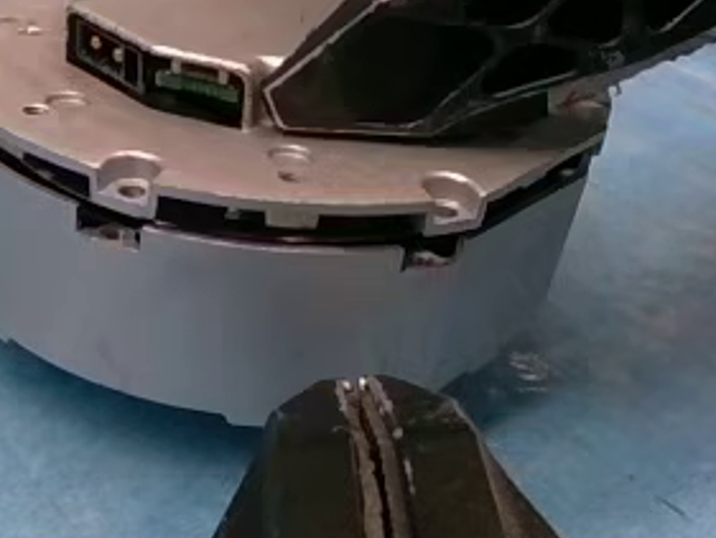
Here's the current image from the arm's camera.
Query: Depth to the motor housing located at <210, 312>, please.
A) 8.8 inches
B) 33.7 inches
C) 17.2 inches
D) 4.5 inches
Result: D)
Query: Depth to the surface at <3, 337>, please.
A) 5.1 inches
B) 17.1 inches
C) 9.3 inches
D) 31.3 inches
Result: A)
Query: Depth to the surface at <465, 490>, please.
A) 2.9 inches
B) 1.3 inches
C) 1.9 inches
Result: A)
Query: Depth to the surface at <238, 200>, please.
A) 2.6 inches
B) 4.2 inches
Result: B)
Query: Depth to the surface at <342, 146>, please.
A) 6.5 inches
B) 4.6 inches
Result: B)
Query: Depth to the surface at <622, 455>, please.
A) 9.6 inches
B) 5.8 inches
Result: B)
